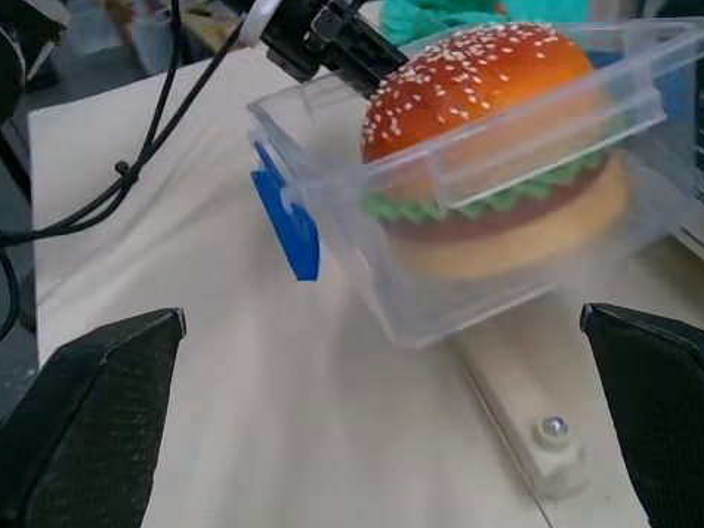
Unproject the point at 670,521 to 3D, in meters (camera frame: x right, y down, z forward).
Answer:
(0.042, 0.034, 0.075)

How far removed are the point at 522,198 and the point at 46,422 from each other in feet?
0.516

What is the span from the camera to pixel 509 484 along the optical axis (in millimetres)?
226

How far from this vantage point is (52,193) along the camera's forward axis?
46.5cm

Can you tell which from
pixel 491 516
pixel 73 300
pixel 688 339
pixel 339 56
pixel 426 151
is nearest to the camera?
pixel 688 339

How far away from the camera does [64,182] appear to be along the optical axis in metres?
0.476

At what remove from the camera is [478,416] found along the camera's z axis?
0.252 metres

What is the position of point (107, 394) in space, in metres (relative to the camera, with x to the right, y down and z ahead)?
(-0.030, 0.016, 0.072)

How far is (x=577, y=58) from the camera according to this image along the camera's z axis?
20.5 centimetres

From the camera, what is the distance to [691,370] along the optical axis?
0.071 meters

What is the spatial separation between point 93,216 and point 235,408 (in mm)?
229

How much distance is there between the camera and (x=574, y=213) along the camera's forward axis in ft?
0.641

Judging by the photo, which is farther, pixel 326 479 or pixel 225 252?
pixel 225 252

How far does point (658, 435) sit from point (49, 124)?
2.038 ft

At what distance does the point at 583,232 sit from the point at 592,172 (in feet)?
0.068

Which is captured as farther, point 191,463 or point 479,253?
point 191,463

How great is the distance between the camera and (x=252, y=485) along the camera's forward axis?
0.807 ft

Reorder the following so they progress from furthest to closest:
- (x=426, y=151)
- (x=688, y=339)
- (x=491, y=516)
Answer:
(x=491, y=516)
(x=426, y=151)
(x=688, y=339)

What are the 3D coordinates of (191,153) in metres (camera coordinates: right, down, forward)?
(-0.131, -0.091, 0.485)

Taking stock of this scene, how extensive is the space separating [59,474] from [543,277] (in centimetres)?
17.7

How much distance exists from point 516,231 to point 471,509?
109 millimetres

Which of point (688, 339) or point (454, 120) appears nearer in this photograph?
point (688, 339)

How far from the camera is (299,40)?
283 mm
